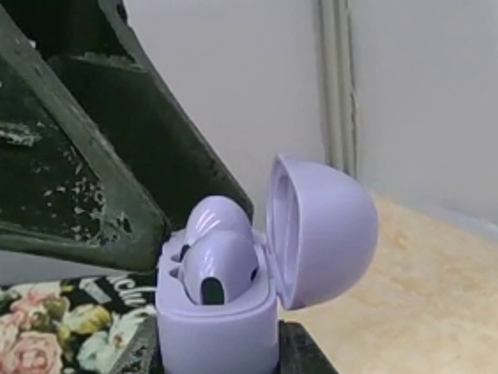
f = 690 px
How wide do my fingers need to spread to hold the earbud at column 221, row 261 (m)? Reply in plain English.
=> A grasp on the earbud at column 221, row 261 requires a jaw opening of about 0.013 m.
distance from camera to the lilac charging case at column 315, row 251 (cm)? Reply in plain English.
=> In camera coordinates, the lilac charging case at column 315, row 251 has a depth of 11.1 cm.
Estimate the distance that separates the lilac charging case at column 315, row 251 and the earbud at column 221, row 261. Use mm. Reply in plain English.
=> From the lilac charging case at column 315, row 251 to the earbud at column 221, row 261 it is 15 mm.
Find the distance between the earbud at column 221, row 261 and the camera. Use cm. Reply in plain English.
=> The distance between the lens and the earbud at column 221, row 261 is 11.1 cm.
